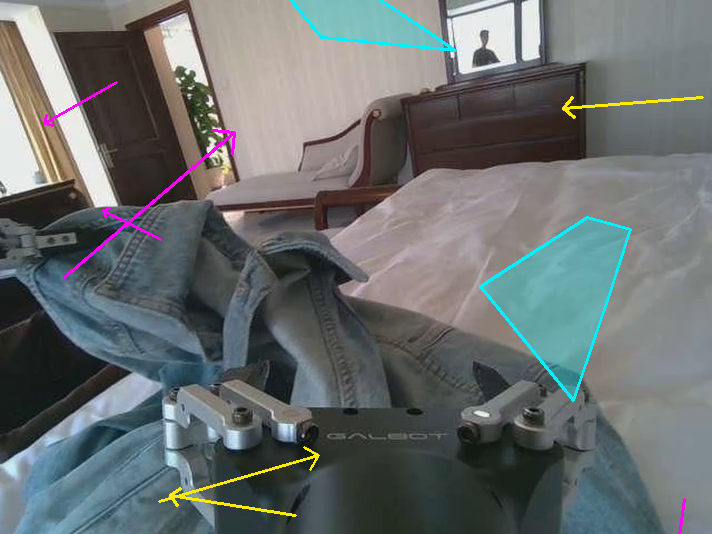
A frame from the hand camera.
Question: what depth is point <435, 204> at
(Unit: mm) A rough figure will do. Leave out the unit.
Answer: 1263

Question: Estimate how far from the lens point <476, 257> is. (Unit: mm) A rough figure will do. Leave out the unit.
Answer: 827

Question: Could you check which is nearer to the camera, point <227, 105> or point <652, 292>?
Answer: point <652, 292>

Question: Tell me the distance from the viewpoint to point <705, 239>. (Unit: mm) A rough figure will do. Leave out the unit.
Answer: 741

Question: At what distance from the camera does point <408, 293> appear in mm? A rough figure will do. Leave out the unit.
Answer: 752

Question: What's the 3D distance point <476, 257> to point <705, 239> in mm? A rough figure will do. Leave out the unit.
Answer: 382

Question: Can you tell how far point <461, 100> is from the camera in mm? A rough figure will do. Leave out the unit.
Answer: 2952

